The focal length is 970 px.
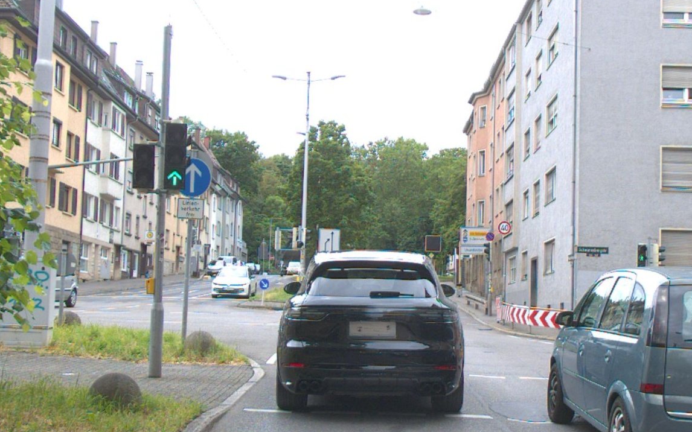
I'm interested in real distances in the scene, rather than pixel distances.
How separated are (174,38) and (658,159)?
24.0m

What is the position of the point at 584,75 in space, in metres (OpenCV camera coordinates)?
(8.21, -4.63, 33.45)

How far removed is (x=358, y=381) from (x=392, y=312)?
704 millimetres

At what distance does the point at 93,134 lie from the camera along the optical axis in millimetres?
62386

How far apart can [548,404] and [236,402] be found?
3591mm

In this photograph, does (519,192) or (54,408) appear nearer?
(54,408)

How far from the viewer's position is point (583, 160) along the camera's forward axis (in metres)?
33.2

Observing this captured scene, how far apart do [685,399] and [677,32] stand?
29.0 metres

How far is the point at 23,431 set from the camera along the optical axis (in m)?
7.20

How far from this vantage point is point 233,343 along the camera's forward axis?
58.8ft

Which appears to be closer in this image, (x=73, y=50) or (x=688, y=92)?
(x=688, y=92)

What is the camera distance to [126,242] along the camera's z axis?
70.9 m

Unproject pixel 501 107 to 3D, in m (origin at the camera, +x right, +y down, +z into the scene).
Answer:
(8.79, -5.85, 55.11)

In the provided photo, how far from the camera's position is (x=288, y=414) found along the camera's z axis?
9750mm

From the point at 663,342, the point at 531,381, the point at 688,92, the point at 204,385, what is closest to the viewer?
the point at 663,342

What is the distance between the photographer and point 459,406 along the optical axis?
996 cm

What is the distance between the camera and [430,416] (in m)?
9.80

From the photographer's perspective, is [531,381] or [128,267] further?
[128,267]

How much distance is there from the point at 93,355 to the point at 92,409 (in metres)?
6.59

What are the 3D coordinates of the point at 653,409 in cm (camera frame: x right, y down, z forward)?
(223, 134, 696)

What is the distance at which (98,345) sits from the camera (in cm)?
1505

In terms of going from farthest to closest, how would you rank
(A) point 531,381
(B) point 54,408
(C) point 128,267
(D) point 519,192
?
(C) point 128,267, (D) point 519,192, (A) point 531,381, (B) point 54,408

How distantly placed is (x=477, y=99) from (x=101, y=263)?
26.5 m
